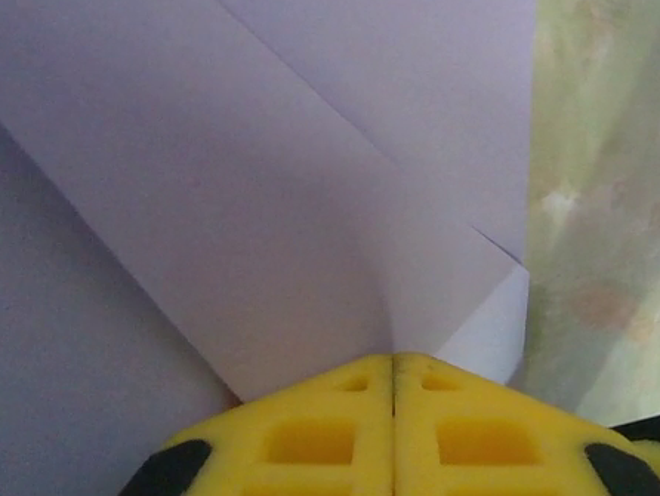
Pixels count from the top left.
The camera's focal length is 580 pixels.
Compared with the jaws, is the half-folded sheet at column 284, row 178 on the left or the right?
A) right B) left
B
